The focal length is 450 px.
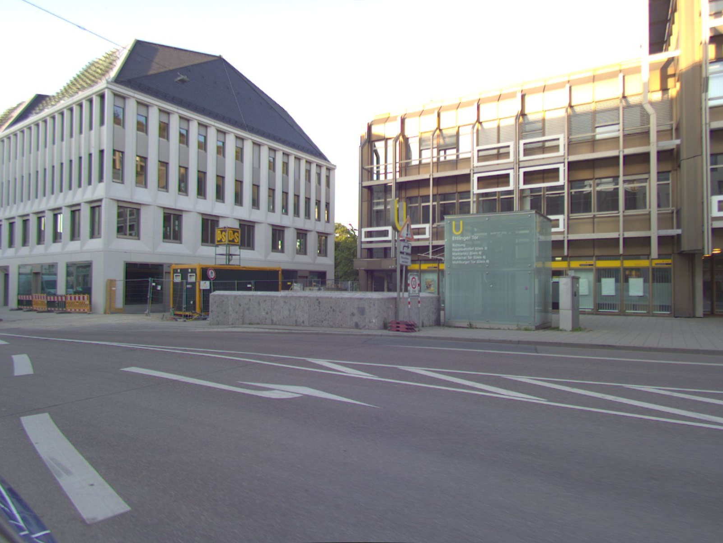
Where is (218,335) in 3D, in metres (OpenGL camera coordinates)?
(-4.38, -1.92, -13.87)

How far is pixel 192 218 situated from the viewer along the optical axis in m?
30.8

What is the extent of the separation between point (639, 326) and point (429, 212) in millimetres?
17608

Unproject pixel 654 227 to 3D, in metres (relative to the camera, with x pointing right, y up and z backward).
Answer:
(13.52, 1.98, -20.77)

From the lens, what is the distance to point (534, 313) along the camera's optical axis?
613 inches

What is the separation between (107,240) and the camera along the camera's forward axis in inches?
1027

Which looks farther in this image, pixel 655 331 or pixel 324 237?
pixel 324 237

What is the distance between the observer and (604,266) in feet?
77.1

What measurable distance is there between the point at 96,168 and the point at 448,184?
69.9 ft

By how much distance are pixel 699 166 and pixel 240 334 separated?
20.2 metres

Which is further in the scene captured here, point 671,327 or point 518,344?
point 671,327

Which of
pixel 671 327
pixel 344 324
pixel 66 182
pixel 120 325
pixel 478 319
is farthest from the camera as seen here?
pixel 66 182

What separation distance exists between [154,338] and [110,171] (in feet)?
57.3

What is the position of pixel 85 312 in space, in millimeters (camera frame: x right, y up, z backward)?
(-15882, -2322, -25922)

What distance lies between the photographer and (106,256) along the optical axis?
26.1 m

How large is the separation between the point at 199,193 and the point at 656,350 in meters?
32.6

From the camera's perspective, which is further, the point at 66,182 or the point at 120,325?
the point at 66,182

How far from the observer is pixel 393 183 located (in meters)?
28.4

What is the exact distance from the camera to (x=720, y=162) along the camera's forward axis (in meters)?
20.5

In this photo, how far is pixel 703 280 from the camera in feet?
71.0

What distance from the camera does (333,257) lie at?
1718 inches

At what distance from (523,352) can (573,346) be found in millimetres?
2039

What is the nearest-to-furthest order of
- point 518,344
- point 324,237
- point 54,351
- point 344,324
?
point 54,351 → point 518,344 → point 344,324 → point 324,237
